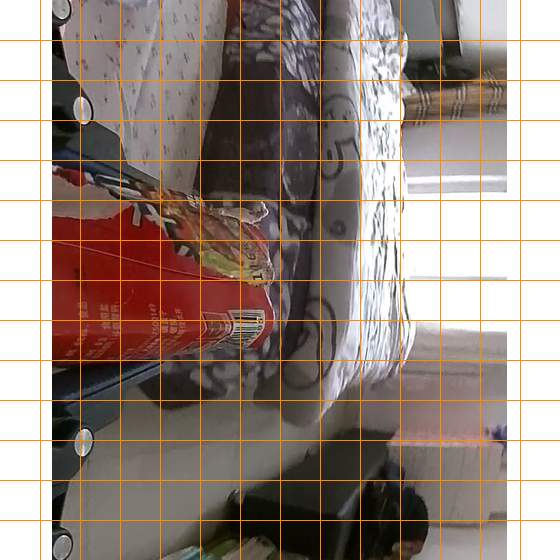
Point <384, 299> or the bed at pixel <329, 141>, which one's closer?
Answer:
bed at pixel <329, 141>
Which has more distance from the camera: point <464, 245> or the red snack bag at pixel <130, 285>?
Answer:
point <464, 245>
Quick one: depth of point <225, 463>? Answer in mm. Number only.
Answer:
1060
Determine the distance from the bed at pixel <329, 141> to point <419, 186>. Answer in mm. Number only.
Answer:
2191
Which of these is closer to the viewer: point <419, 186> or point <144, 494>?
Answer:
point <144, 494>
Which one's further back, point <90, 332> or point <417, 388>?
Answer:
point <417, 388>
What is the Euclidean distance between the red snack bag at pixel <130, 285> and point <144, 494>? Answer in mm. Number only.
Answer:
876
